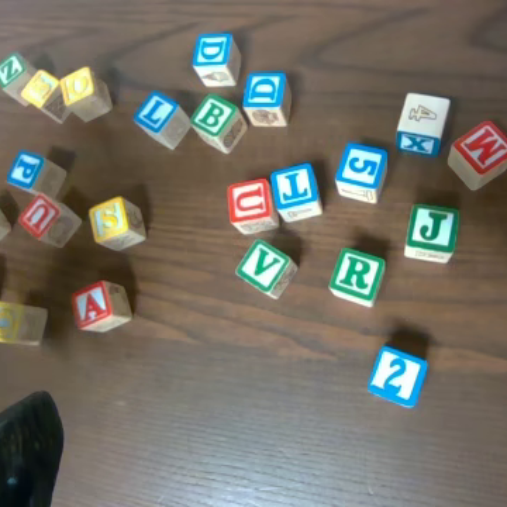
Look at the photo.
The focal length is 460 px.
Which direction should the green cube at <357, 276> be nudged, right or left, to bring it sideways toward the yellow block at <41, 86> in the picture?
left
If someone viewed this photo upside down, would the green cube at <357, 276> look lower than the yellow block at <41, 86> to them?
no
Is the yellow block at <41, 86>'s center x pixel coordinate less than the green cube at <357, 276>'s?
yes
